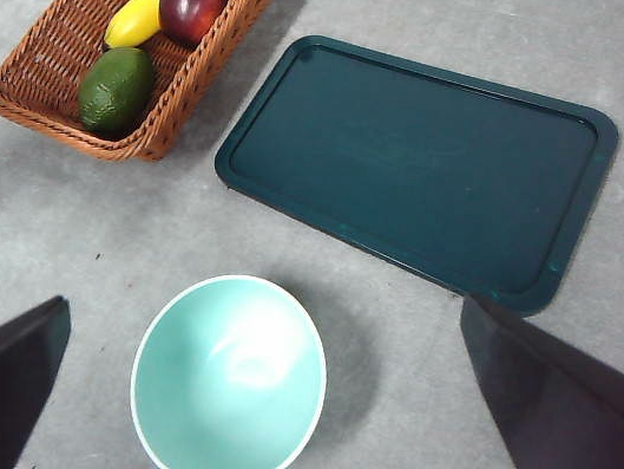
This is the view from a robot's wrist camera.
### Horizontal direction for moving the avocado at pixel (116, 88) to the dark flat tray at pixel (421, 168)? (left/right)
right

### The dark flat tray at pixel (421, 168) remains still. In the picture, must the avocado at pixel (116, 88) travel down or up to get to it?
down

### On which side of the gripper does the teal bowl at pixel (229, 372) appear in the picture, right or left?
left

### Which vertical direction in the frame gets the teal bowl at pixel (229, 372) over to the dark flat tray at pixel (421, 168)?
up

